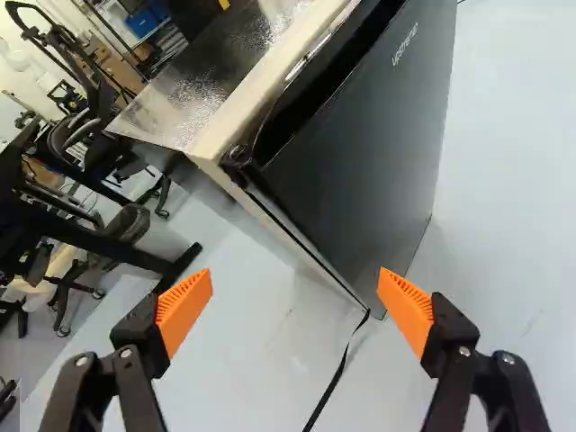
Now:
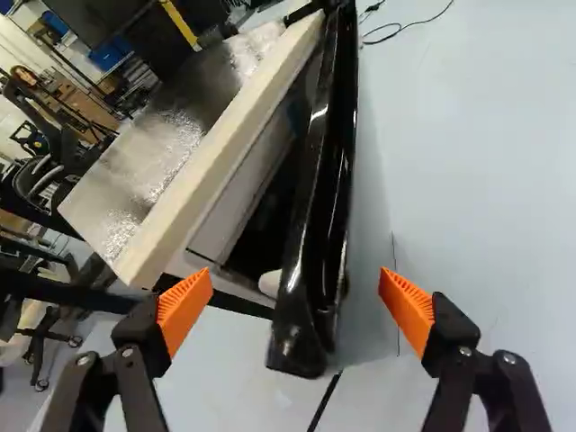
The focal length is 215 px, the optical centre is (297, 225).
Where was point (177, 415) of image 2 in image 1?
[192, 370]
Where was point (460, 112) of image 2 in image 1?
[518, 93]
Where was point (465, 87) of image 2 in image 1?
[526, 68]
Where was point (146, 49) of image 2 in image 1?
[182, 15]
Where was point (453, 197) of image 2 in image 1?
[504, 182]
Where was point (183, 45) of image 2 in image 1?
[219, 14]
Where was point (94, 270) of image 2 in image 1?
[123, 224]
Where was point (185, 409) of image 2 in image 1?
[200, 365]
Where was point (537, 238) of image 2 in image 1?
out of view
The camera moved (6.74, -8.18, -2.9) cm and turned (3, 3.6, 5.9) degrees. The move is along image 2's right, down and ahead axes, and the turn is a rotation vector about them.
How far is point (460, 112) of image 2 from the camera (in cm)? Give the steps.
Same point in image 1: (518, 93)
Lens distortion: too large to triangulate
Estimated depth ≈ 108.0 cm
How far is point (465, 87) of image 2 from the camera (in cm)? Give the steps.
Same point in image 1: (526, 68)
Lens distortion: too large to triangulate
Estimated depth ≈ 114.2 cm
